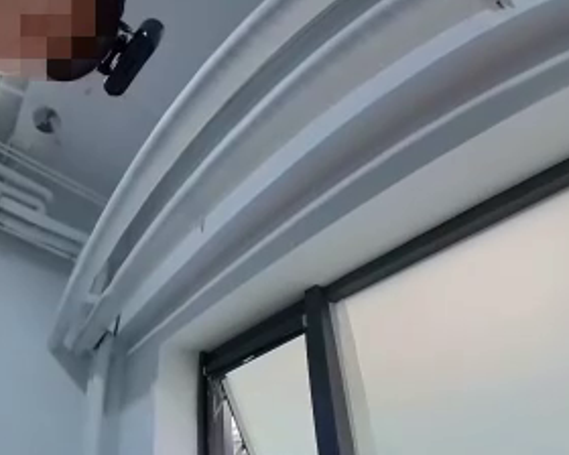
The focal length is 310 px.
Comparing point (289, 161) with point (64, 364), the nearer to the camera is point (289, 161).
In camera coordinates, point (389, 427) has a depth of 33 in.
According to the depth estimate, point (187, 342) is 63 in from the camera.
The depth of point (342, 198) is 41 in.
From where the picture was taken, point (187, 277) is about 61 in away.
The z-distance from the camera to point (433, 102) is 36 in.
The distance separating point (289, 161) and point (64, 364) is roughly 89 in.
